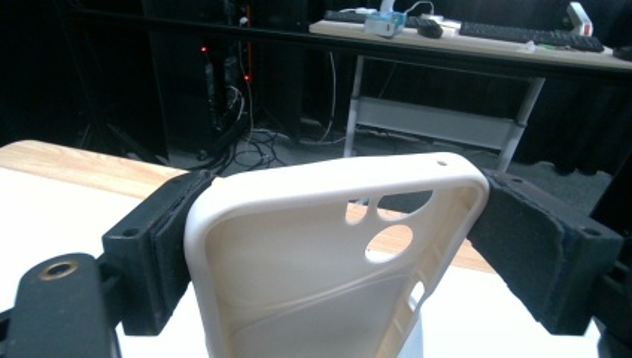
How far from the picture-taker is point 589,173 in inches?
73.11

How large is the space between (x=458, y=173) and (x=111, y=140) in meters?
1.67

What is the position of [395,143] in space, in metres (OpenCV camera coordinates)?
(0.498, -0.215, 2.002)

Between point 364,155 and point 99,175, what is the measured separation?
1.52 meters

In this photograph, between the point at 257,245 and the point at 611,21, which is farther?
the point at 611,21

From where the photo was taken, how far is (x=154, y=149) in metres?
1.53

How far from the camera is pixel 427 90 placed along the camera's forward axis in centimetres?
160.7

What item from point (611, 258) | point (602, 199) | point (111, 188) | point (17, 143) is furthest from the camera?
point (602, 199)

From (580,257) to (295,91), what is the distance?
1632 millimetres

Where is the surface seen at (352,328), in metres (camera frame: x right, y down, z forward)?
(0.013, 0.054, 0.116)

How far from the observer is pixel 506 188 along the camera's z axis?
3.34 inches

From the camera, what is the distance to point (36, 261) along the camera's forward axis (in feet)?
1.02

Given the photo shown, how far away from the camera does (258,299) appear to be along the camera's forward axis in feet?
0.30

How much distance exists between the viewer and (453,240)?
94mm

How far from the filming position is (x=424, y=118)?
5.316 feet

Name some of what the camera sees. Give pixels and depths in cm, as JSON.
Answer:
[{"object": "cream phone case", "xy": [336, 246], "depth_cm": 8.9}]

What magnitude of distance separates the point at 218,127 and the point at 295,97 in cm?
47.7

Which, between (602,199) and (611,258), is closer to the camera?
(611,258)
